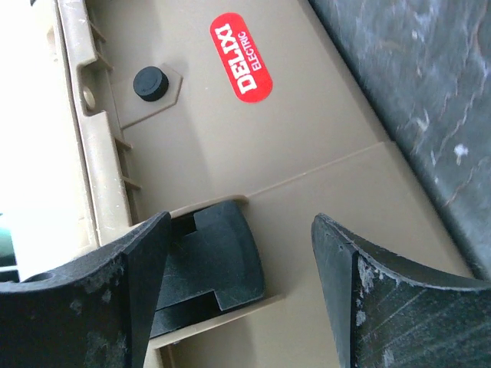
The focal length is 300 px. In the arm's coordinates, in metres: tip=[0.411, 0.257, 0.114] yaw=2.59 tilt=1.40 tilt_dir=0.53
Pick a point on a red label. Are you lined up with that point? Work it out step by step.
Red label: at (242, 67)
Where the gripper would land if lowered vertically: (239, 220)
Gap right in the image ≈ -0.065 m
Gap up in the image ≈ -0.099 m (measured parallel to the ground, though from here the point appears above the landing spot)
Image right, in the arm's axes = (cos(yaw), sin(yaw)) = (cos(2.59), sin(2.59)) = (-0.852, 0.524)
Image up, in the arm's axes = (-sin(yaw), cos(yaw)) = (-0.524, -0.852)
Move = gap right × image right + gap up × image up = -0.065 × (-0.852, 0.524) + (-0.099) × (-0.524, -0.852) = (0.107, 0.050) m
New position = tip + move = (0.411, 0.257) + (0.107, 0.050) = (0.518, 0.307) m
Length of the move = √(0.107² + 0.050²) = 0.118 m
Lined up (within 0.02 m)? 0.118 ≥ 0.02, so no
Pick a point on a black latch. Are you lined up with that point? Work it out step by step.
Black latch: at (207, 264)
Where the gripper would land if lowered vertically: (239, 220)
Gap right in the image ≈ 0.012 m (measured parallel to the ground, though from here the point appears left of the landing spot)
Gap up in the image ≈ 0.012 m (measured parallel to the ground, though from here the point appears below the landing spot)
Image right, in the arm's axes = (cos(yaw), sin(yaw)) = (cos(2.59), sin(2.59)) = (-0.852, 0.524)
Image up, in the arm's axes = (-sin(yaw), cos(yaw)) = (-0.524, -0.852)
Move = gap right × image right + gap up × image up = 0.012 × (-0.852, 0.524) + 0.012 × (-0.524, -0.852) = (-0.017, -0.004) m
New position = tip + move = (0.411, 0.257) + (-0.017, -0.004) = (0.394, 0.253) m
Length of the move = √((-0.017)² + (-0.004)²) = 0.017 m
Lined up (within 0.02 m)? 0.017 < 0.02, so yes
